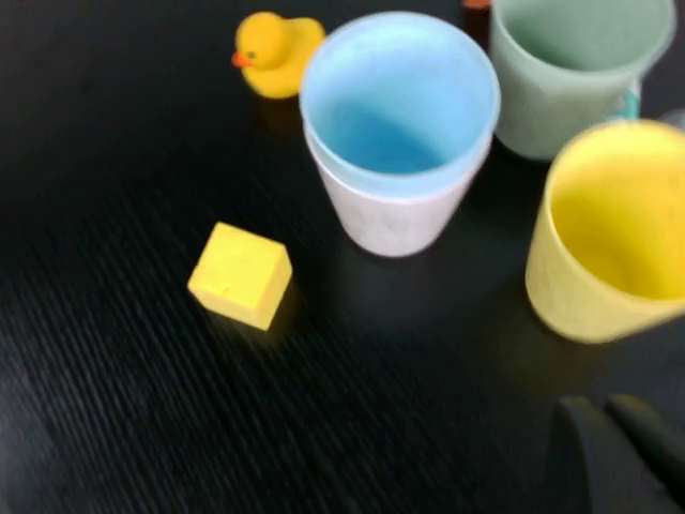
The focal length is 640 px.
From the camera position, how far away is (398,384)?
320 mm

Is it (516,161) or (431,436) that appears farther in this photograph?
(516,161)

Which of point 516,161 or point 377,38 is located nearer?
point 377,38

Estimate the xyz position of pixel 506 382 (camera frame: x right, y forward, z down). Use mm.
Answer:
(85, 320, 58)

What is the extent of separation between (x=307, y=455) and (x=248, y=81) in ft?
0.703

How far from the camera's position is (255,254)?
1.020 ft

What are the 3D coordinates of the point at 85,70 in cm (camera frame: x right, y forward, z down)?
(-15.0, 39.4, -11.8)

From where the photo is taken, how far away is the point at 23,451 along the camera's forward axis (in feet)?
1.032

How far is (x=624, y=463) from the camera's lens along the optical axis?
0.284 feet

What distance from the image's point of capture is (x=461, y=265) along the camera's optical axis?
34.3 cm

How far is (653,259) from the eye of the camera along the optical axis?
30.9 centimetres

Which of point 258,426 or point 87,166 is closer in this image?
point 258,426

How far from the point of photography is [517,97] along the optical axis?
322mm

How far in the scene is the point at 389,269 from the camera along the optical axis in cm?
34.3

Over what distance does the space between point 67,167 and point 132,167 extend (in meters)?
0.036

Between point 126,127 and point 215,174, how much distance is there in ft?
0.198

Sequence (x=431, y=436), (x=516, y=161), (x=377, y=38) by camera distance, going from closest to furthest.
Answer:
(x=377, y=38) → (x=431, y=436) → (x=516, y=161)

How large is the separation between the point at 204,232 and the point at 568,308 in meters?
0.189

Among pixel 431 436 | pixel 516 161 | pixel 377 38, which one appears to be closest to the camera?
pixel 377 38

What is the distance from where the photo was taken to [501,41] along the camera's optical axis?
30.9 cm

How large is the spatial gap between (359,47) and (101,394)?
0.678 ft

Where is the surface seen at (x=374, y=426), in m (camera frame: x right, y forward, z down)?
(0.019, 0.313, 0.079)

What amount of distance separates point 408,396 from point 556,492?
210 millimetres
